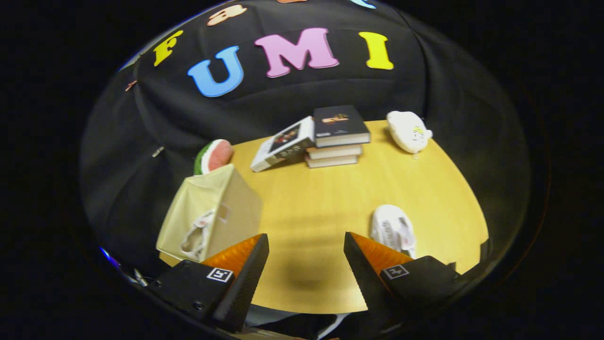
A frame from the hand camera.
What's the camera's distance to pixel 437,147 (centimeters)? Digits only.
44.3
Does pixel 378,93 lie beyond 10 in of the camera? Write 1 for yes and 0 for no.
1
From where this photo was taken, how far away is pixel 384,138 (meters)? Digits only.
0.555
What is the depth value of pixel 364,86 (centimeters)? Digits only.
63.5
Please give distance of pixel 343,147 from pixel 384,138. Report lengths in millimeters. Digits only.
239
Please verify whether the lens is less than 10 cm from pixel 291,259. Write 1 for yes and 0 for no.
0
